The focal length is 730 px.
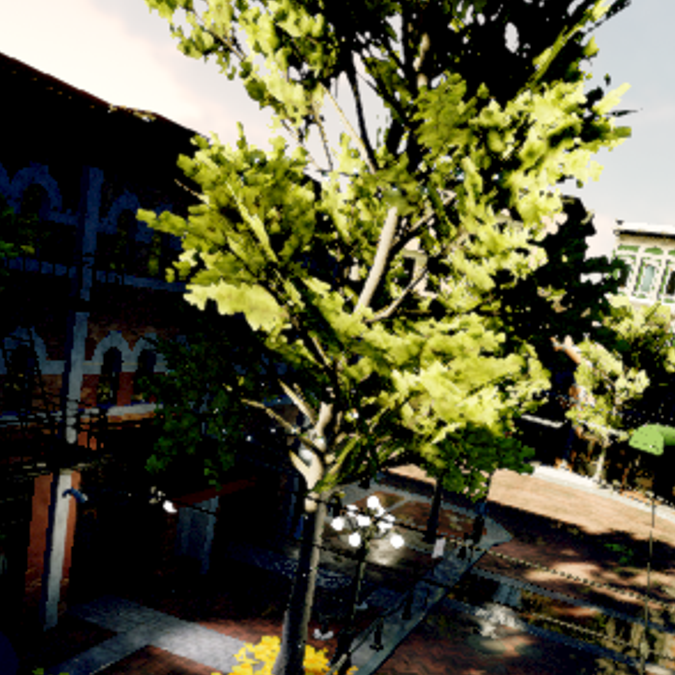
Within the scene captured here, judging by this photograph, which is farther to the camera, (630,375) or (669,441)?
(630,375)

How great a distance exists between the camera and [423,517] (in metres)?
26.1

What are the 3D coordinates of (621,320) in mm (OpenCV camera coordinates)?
(14077, -782, 35413)

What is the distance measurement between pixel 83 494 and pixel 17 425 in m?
1.73

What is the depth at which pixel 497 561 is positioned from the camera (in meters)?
22.9

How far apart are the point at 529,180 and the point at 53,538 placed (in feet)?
34.5

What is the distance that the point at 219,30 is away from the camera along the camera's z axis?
48.5ft

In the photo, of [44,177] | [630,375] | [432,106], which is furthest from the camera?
[630,375]

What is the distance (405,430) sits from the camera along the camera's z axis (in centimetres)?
1140

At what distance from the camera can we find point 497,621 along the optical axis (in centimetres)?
1799

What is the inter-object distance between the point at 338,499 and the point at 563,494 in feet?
52.8

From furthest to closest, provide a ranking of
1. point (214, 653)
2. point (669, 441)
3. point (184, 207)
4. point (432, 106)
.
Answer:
point (669, 441)
point (184, 207)
point (214, 653)
point (432, 106)

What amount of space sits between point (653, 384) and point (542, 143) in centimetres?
3090

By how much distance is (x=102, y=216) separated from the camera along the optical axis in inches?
565

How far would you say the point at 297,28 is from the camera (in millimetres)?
10869

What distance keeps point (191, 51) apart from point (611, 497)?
1182 inches

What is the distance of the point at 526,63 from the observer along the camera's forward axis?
1226cm

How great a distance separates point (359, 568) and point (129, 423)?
5.52 meters

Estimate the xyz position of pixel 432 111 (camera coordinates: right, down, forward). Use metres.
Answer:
(1.25, -2.63, 9.61)

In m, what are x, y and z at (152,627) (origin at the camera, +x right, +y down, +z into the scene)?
(-3.71, 5.96, 14.86)

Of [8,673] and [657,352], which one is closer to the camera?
[8,673]

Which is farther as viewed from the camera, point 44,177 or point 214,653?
point 214,653

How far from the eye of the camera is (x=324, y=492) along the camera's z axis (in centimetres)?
1291
